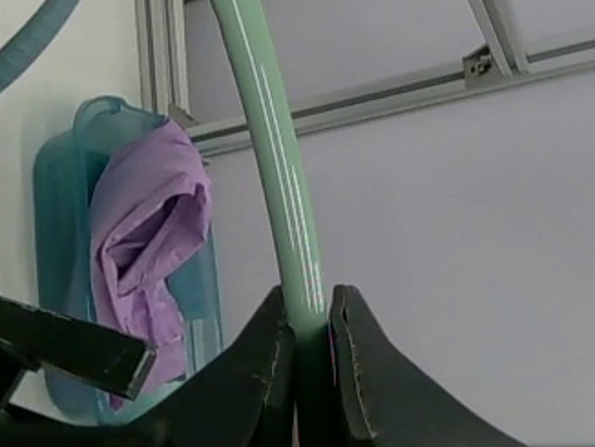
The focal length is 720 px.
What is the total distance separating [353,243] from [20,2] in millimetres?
512

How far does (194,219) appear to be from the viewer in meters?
0.694

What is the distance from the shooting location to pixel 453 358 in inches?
35.84

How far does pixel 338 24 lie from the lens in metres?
1.053

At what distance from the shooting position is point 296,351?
109mm

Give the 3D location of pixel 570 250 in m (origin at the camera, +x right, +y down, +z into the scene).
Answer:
(0.338, 0.034, 0.875)

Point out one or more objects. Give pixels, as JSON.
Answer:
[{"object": "hanger", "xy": [245, 77]}]

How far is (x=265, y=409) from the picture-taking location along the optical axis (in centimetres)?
8.2

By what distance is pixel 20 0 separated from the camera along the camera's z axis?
0.781m

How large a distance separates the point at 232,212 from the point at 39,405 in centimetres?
43.9

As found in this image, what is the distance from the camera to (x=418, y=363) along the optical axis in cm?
92.7

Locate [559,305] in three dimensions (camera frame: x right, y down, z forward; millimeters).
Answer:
(322, 101, 870)

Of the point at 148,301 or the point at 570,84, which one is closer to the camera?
the point at 148,301

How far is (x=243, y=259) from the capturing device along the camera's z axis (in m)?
1.052

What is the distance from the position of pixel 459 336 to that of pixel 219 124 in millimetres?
410

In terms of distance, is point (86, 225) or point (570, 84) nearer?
point (86, 225)

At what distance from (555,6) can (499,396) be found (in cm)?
51.4

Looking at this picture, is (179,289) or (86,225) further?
(179,289)
